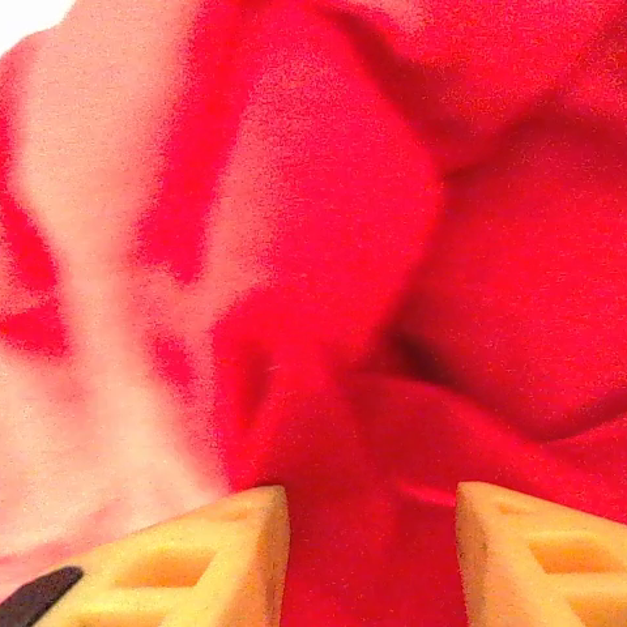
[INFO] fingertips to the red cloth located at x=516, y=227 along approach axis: 43 millimetres
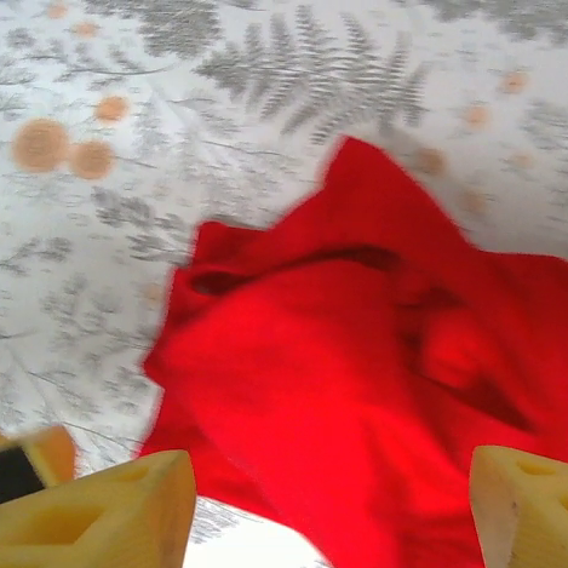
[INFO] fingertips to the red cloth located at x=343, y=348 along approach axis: 126 millimetres
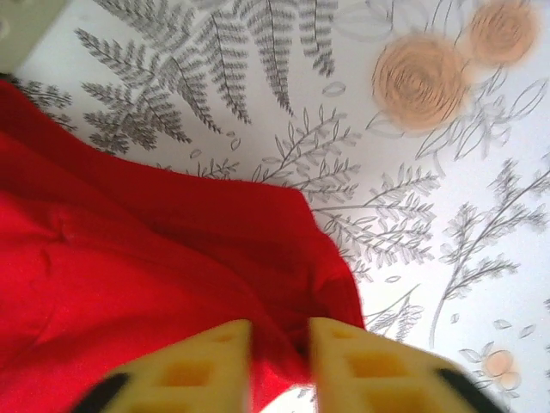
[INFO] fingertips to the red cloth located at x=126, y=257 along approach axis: 33 millimetres
